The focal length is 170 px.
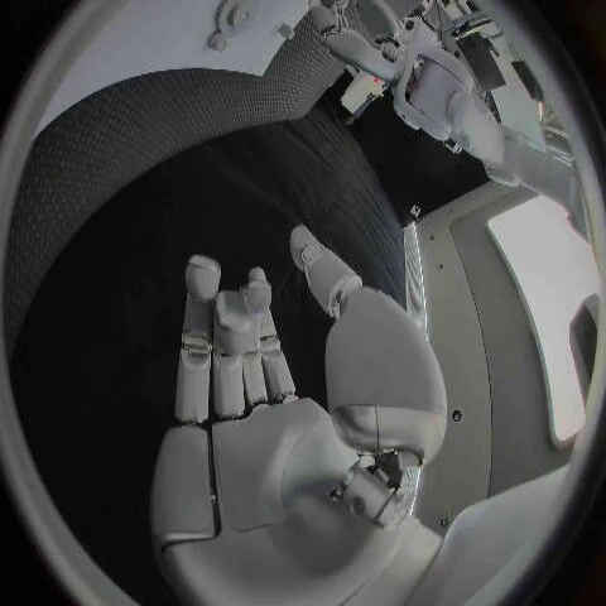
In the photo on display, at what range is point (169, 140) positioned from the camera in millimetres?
184

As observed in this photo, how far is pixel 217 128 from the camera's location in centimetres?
26.6
